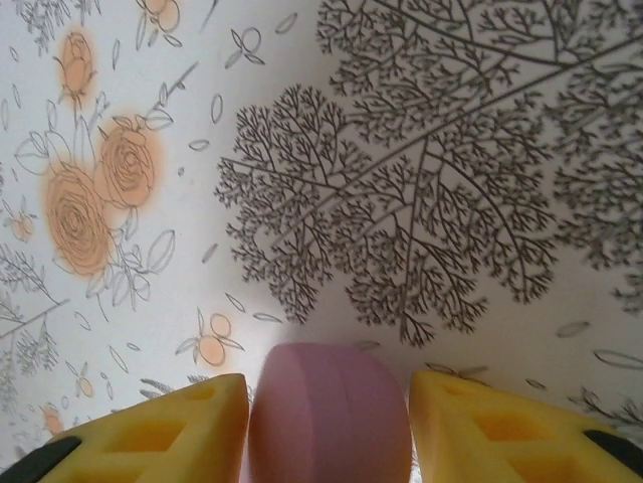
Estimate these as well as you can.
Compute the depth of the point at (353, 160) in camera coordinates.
0.091 meters or so.

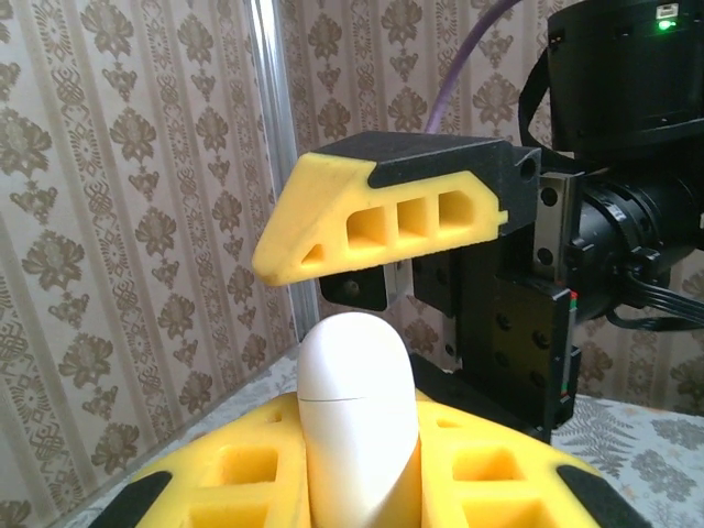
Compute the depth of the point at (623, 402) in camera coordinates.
0.664 meters or so.

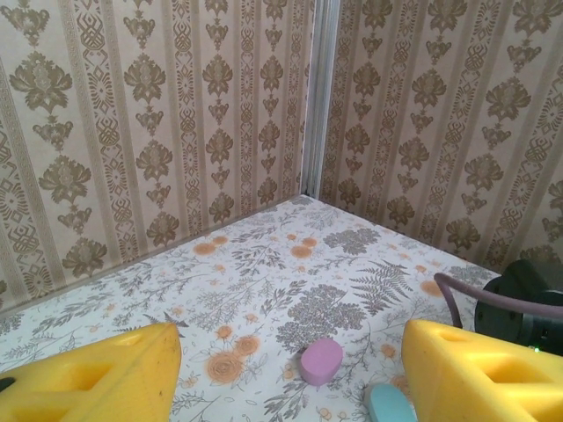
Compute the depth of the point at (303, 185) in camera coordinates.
0.942 meters or so.

